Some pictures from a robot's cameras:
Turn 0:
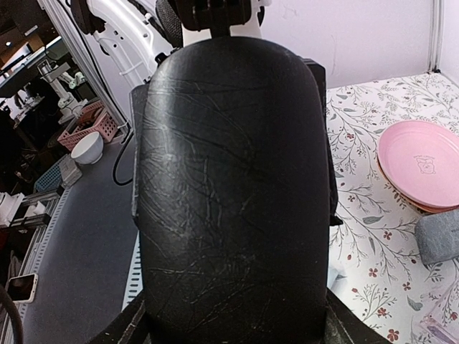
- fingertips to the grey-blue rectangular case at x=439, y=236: 31.4 centimetres
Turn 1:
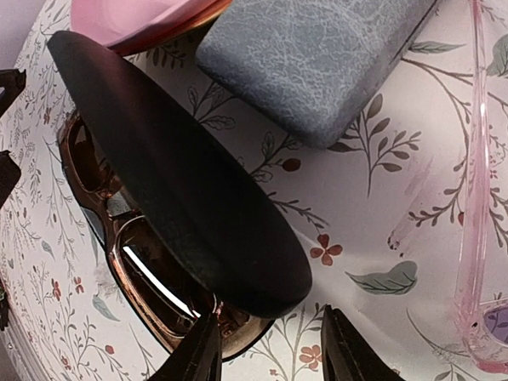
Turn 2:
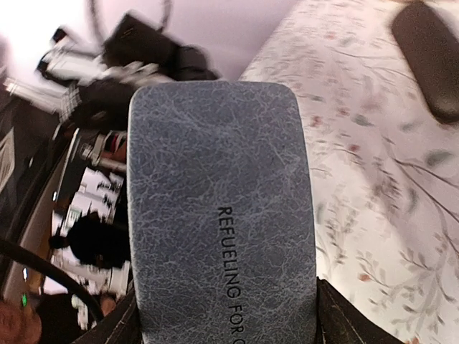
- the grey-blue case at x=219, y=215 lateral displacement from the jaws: Left: 0.5 centimetres
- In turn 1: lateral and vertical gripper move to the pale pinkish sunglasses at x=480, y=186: Right: 8.2 centimetres, then up: 4.4 centimetres
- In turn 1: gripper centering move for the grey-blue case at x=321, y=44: Right: 1.6 centimetres, then up: 8.9 centimetres
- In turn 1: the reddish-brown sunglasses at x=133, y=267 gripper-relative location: Left: 5.5 centimetres, then up: 0.9 centimetres, then forward: 1.8 centimetres
